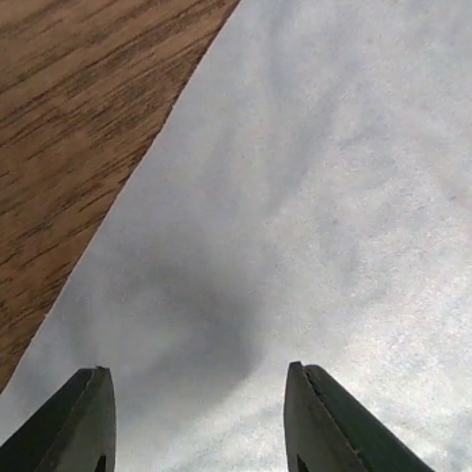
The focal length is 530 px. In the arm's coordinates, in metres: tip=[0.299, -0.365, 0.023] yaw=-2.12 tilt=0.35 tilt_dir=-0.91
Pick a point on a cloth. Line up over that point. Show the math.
Cloth: pixel (375, 195)
Going straight down, the gripper lands at: (192, 364)
Gap right in the picture: about 0.038 m
Gap up in the picture: about 0.034 m
Picture right, in the arm's axes = (cos(yaw), sin(yaw)) = (cos(-2.12), sin(-2.12)) = (-0.522, -0.853)
Picture up, in the arm's axes = (-sin(yaw), cos(yaw)) = (0.853, -0.522)
Move = gap right * picture right + gap up * picture up = 0.038 * (-0.522, -0.853) + 0.034 * (0.853, -0.522) = (0.009, -0.050) m
Goal = tip + move = (0.299, -0.365) + (0.009, -0.050) = (0.308, -0.415) m
Distance to move = sqrt(0.009^2 + (-0.050)^2) = 0.051 m
Already lined up (within 0.02 m)? 0.051 >= 0.02, so no
